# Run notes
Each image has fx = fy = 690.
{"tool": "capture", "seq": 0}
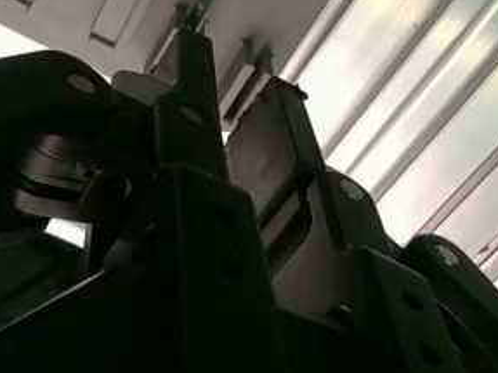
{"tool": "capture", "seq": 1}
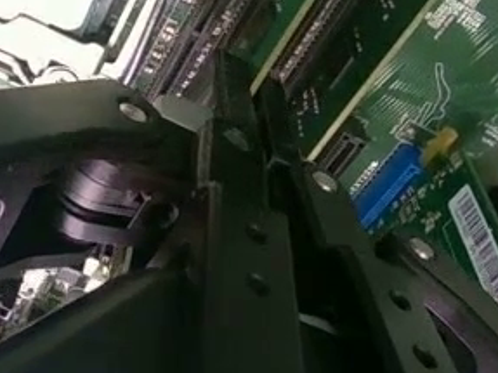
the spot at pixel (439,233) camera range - 16.6 centimeters
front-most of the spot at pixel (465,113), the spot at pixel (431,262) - The spot at pixel (431,262)
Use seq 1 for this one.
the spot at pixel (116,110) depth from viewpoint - 11.4 centimeters
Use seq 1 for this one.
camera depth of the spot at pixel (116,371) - 7.4 centimeters
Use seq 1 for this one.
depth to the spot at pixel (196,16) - 16.5 centimeters
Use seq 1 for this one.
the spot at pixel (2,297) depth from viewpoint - 22.3 centimeters
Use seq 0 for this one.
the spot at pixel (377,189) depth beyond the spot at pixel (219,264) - 30.0 centimeters
